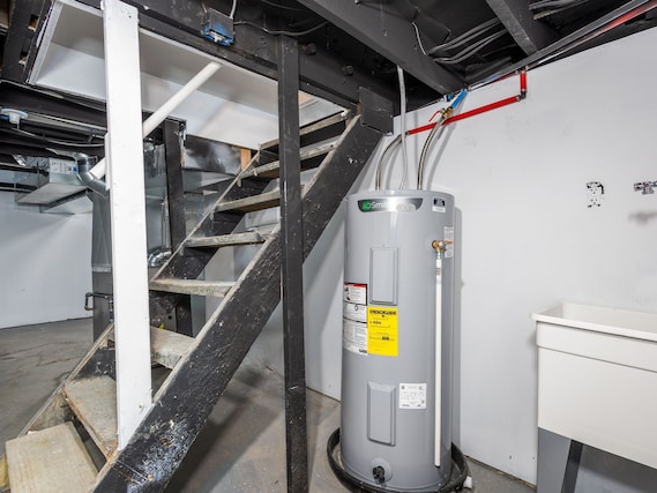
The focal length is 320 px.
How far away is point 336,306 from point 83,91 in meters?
1.93

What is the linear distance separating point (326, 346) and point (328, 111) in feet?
5.73

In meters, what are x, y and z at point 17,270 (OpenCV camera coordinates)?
(-4.74, 0.37, 4.73)

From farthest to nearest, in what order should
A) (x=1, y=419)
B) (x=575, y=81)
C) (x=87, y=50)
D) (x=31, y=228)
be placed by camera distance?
(x=31, y=228) > (x=1, y=419) > (x=87, y=50) > (x=575, y=81)

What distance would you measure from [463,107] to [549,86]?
14.3 inches

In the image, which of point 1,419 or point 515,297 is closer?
point 515,297

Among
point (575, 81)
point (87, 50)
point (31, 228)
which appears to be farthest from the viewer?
point (31, 228)

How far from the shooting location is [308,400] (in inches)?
92.6

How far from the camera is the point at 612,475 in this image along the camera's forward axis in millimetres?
1269

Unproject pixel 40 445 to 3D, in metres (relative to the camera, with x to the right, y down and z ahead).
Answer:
(-1.10, 0.76, 1.19)

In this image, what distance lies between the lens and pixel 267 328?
3.00m

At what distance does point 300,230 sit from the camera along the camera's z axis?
4.40 ft

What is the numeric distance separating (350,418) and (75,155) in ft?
9.47

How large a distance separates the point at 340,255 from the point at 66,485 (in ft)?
5.64

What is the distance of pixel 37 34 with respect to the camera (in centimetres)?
120

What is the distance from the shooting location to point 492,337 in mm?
1592

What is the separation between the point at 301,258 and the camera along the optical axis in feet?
4.45

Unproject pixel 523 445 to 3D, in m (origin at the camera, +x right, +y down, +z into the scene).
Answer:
(0.88, 0.90, 1.49)

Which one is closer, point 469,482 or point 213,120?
point 469,482

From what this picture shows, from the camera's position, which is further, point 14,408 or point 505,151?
point 14,408

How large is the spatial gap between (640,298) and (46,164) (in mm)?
4449

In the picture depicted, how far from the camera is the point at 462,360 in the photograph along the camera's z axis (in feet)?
5.57

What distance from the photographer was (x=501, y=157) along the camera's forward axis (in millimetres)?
1551
